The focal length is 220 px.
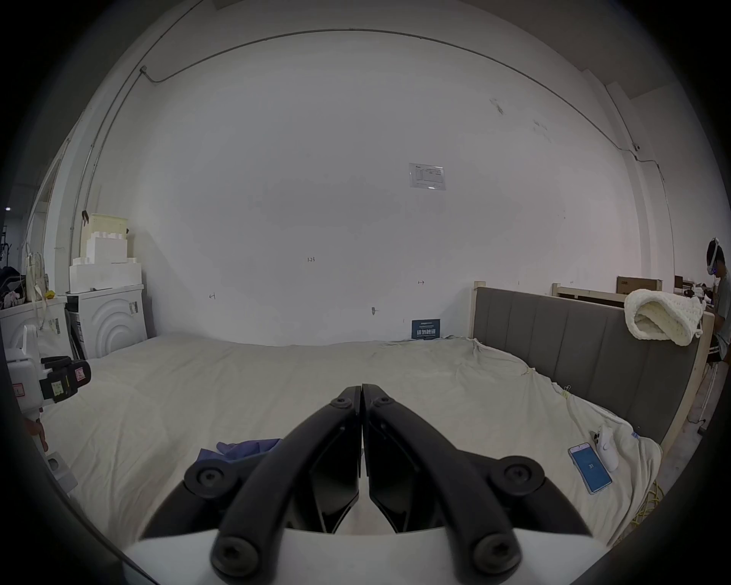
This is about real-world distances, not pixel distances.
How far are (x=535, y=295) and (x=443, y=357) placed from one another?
47.0 centimetres

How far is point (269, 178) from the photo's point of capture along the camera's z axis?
1.08 m

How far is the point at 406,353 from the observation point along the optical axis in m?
0.98

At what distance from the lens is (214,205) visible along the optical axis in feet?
3.49

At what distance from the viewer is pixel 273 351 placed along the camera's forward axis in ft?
3.30

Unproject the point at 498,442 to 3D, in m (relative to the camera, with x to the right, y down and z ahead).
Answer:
(0.306, 0.347, 0.362)

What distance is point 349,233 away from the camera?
3.772 ft

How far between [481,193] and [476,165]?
0.675ft

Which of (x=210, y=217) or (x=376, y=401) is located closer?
(x=376, y=401)

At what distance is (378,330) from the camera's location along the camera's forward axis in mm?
1208

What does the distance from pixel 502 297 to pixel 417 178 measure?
0.82 m

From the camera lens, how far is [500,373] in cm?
66.8

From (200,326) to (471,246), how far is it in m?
1.79

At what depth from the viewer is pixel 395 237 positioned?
3.841 ft

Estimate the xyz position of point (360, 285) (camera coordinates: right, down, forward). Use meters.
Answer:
(-0.029, -0.044, 1.180)

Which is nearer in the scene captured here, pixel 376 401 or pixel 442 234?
pixel 376 401

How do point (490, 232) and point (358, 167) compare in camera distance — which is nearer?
point (358, 167)

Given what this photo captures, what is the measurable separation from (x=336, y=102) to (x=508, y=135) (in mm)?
1293

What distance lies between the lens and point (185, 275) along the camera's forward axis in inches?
42.87

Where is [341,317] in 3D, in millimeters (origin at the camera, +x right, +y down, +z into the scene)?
(-136, 132, 1186)

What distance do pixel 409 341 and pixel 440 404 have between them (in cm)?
57.7
